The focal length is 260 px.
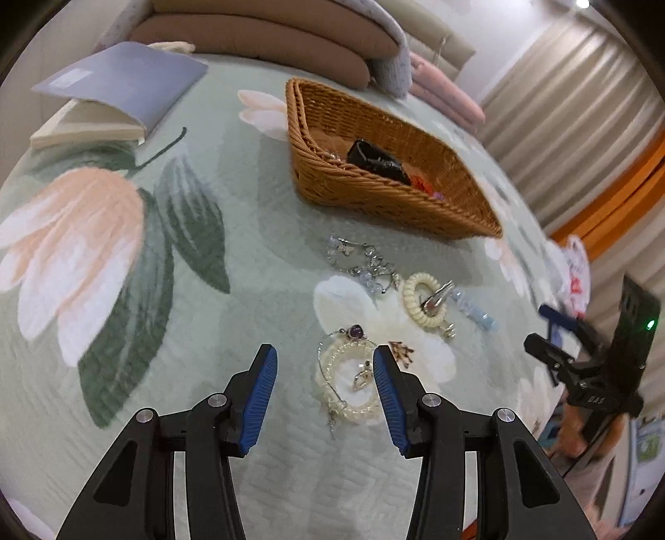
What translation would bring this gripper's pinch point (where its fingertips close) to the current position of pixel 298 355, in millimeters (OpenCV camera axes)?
(-18, 10, 24)

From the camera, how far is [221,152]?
0.684 ft

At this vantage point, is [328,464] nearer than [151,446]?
No

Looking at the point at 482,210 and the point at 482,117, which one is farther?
the point at 482,117

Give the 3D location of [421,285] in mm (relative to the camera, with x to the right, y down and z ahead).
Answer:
(92, 1, 238)

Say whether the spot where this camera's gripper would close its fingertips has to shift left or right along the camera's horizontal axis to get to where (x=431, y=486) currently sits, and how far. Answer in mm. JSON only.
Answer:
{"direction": "right", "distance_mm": 25}

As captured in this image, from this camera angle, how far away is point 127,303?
0.393 ft

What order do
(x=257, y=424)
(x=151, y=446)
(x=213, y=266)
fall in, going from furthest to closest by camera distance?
1. (x=213, y=266)
2. (x=257, y=424)
3. (x=151, y=446)

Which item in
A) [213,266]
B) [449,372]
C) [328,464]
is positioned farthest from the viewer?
[449,372]

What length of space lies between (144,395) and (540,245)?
1104 mm

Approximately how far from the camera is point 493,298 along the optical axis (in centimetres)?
30.5

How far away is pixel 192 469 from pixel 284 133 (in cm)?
32.0

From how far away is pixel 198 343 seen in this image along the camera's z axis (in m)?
0.13

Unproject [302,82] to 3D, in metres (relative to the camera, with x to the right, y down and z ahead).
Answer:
(-0.028, -0.230, 0.225)

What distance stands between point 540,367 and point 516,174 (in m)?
1.85

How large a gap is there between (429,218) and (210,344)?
9.18 inches

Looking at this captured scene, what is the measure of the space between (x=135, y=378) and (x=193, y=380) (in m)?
0.04

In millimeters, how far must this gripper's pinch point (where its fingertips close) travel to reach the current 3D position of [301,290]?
59

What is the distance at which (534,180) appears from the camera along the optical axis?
129.9 cm

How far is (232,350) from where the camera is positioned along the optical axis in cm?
13.9

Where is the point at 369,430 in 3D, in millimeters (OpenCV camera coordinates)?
(28, 97, 150)

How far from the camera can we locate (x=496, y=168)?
106.1cm

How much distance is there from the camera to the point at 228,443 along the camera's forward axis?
0.203 ft

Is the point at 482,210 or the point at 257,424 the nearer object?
the point at 257,424

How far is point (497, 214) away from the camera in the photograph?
526 mm

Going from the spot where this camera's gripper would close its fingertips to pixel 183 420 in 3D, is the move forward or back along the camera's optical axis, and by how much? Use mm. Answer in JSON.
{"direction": "back", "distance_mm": 63}

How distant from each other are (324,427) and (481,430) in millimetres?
101
